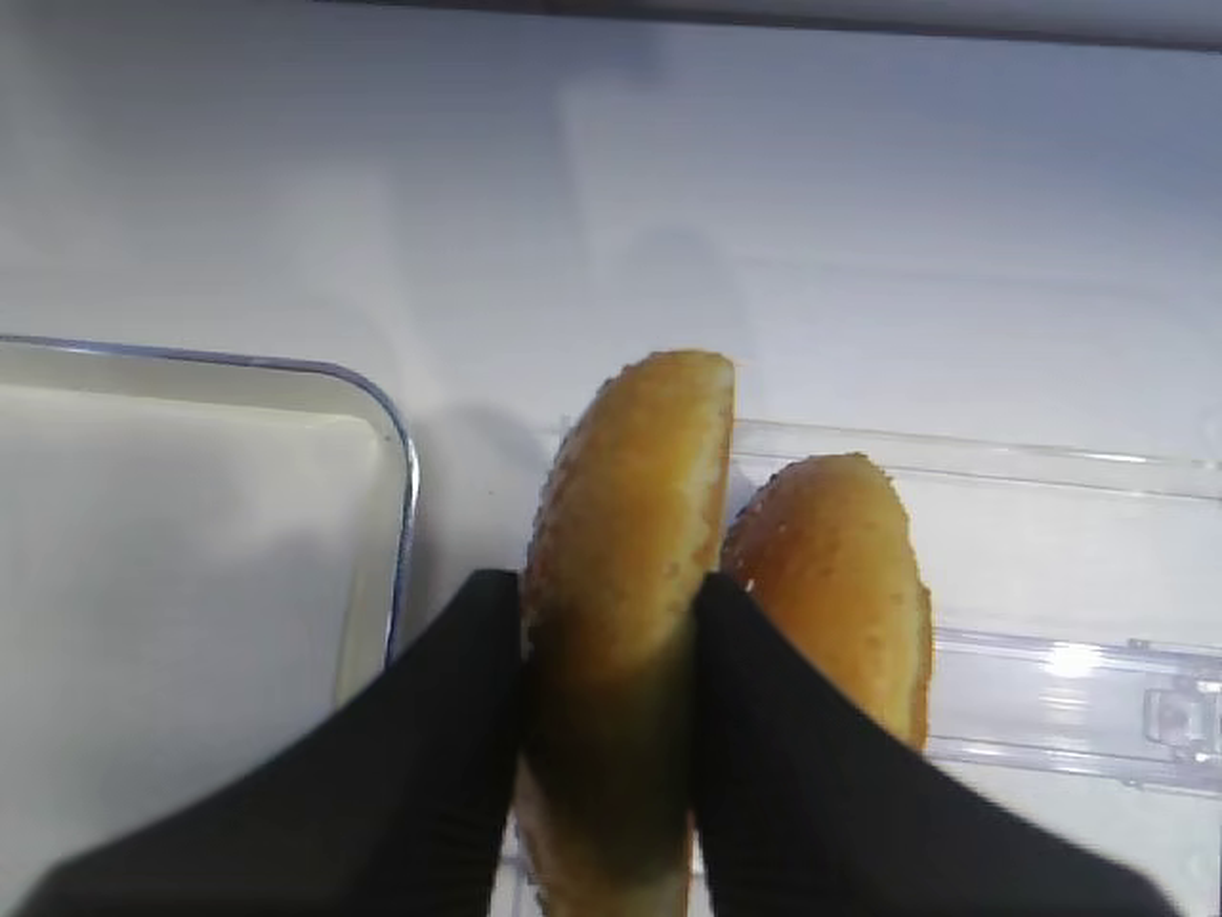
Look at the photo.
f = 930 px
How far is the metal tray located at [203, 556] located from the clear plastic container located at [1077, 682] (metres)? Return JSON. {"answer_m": 0.245}
